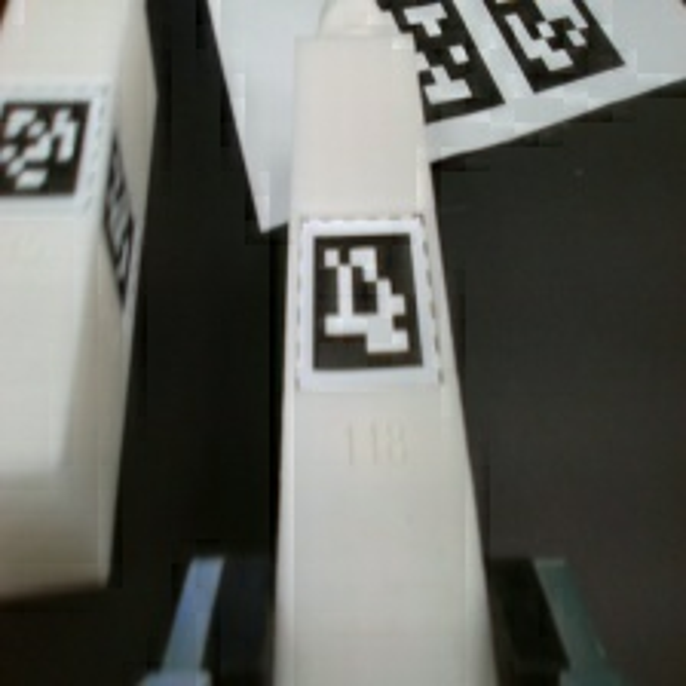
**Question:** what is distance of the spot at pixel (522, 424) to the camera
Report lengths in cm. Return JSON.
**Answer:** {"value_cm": 13.5}

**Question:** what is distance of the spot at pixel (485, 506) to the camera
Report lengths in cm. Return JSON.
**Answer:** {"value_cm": 12.5}

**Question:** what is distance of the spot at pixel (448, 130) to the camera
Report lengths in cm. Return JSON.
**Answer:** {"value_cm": 17.7}

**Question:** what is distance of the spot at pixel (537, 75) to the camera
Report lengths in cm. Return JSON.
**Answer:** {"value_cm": 19.5}

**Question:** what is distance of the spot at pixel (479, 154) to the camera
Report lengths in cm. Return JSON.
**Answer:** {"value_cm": 17.4}

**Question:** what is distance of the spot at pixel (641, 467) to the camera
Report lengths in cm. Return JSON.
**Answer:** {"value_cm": 13.4}

